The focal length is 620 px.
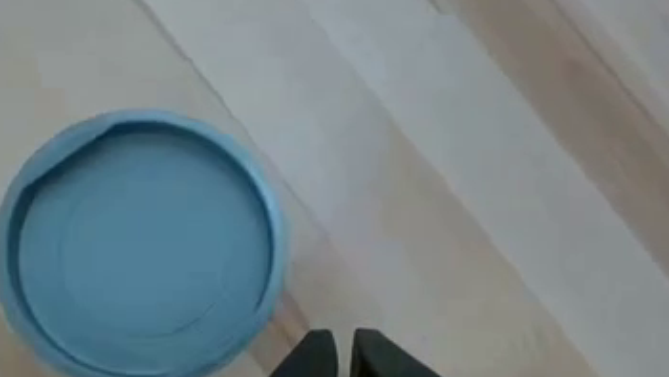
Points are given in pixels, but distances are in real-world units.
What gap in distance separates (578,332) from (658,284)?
1.39 inches

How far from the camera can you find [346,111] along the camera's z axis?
0.706ft

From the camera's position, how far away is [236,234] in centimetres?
14.4

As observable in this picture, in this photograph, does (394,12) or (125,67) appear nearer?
(125,67)

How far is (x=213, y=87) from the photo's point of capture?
0.208 m

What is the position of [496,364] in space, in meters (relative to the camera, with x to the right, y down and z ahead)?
(0.053, 0.058, 0.205)

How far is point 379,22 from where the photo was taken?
0.226m

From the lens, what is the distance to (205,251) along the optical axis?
0.143 metres

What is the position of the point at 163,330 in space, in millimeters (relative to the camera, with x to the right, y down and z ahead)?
(-40, 33, 138)

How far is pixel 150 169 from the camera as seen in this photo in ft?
0.472

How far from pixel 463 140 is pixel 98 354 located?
142mm

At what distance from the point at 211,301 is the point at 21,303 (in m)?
0.042

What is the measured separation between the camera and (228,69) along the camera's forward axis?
211 millimetres

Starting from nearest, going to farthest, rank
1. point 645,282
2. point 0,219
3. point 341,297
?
point 0,219
point 341,297
point 645,282

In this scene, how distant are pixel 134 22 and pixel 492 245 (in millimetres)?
142

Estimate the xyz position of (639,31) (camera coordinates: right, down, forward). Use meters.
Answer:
(0.112, -0.057, 0.245)

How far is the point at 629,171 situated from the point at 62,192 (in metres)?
0.192

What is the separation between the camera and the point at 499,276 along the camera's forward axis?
0.212 meters

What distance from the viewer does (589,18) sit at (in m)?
0.243

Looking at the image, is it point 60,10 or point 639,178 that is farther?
point 639,178

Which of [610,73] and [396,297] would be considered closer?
[396,297]

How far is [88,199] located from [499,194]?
5.44 inches

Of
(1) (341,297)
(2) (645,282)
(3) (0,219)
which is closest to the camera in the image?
(3) (0,219)
